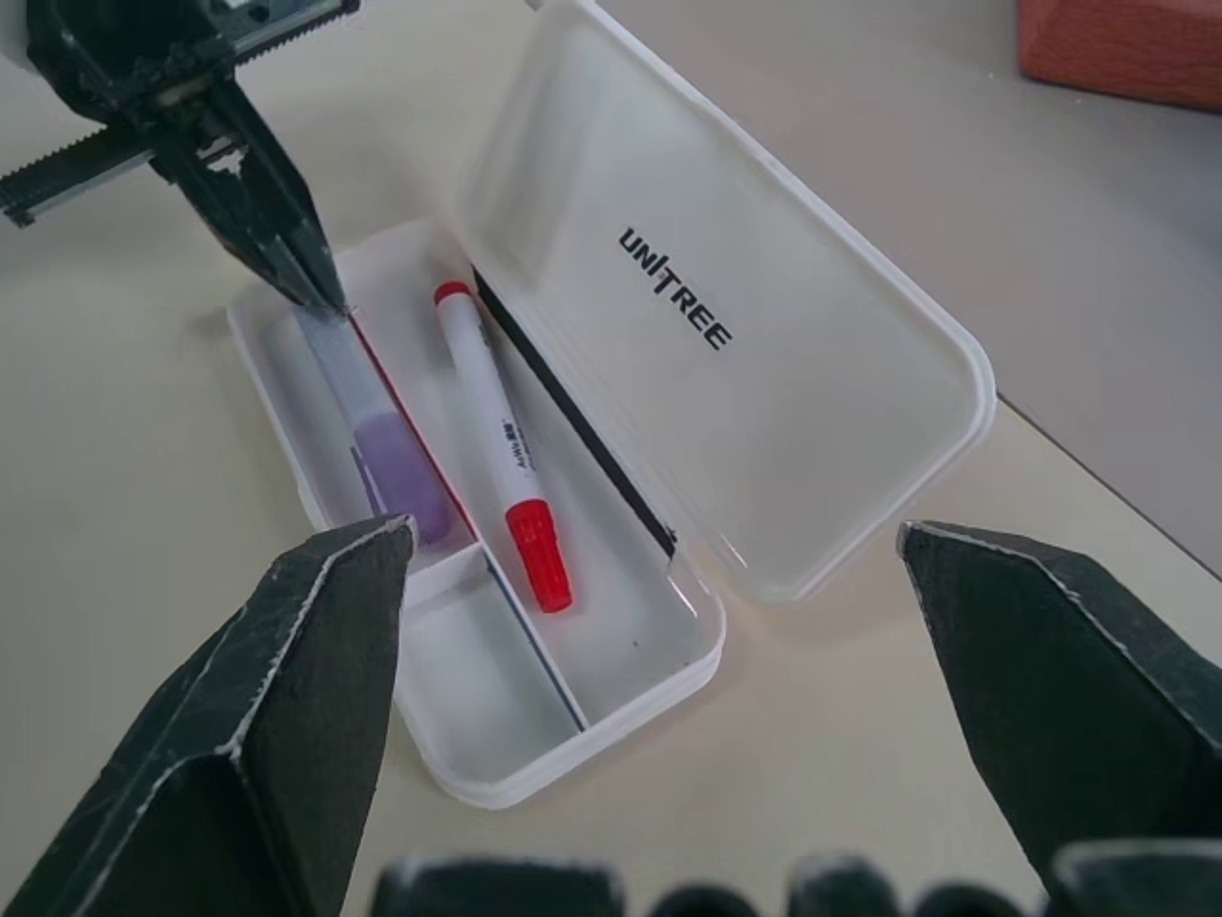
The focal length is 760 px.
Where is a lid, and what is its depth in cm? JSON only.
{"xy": [734, 325], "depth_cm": 20.8}
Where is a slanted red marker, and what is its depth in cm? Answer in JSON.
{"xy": [495, 438], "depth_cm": 23.4}
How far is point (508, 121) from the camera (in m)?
0.27
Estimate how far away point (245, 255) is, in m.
0.23
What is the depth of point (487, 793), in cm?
18.4
